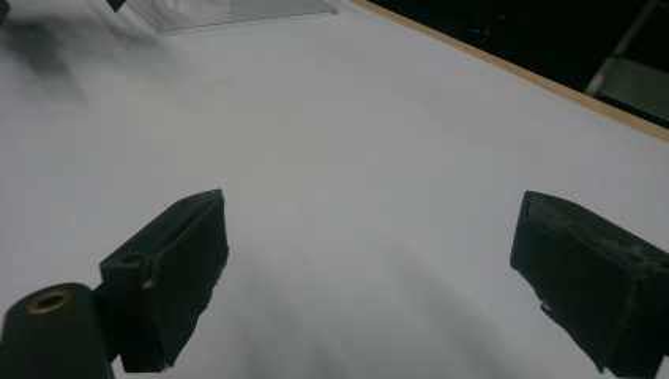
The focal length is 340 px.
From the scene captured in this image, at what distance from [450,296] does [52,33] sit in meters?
0.42

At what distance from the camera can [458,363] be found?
146mm

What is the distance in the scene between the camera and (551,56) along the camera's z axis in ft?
4.97

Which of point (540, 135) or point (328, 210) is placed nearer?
point (328, 210)

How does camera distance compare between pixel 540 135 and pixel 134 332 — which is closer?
pixel 134 332

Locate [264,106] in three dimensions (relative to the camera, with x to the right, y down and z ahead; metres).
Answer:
(-0.056, -0.066, 0.276)

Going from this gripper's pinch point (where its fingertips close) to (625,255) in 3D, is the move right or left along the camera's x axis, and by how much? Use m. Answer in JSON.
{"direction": "right", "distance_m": 0.044}

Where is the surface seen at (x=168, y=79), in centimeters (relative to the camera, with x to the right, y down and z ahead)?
(-14.1, -9.3, 29.0)

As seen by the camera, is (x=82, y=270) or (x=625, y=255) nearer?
(x=625, y=255)

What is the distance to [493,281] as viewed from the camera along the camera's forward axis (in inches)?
7.05

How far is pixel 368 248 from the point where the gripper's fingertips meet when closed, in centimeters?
7.8

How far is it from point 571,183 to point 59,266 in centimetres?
31.9

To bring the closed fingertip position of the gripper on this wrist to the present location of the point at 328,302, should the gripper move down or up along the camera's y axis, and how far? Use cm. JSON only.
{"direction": "down", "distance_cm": 4.6}

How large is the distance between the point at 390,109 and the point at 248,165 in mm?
139

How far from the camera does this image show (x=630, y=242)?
6.5cm

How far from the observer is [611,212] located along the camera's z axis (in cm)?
23.3

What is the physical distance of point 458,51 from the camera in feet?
1.40

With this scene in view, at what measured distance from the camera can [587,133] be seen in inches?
12.24

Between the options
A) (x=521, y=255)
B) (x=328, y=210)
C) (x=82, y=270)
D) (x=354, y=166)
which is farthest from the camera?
(x=354, y=166)

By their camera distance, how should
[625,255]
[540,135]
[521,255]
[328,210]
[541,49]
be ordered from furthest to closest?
[541,49]
[540,135]
[328,210]
[521,255]
[625,255]

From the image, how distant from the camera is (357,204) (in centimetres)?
20.9

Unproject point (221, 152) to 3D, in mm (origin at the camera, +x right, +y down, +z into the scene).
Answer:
(-75, -24, 229)

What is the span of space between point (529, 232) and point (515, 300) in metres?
0.11

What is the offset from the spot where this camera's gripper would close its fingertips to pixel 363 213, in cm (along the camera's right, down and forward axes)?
(0.9, 0.8, 9.1)

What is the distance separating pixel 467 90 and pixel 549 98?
91 millimetres

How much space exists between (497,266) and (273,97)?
0.21 meters

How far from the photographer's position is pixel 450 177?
23.9cm
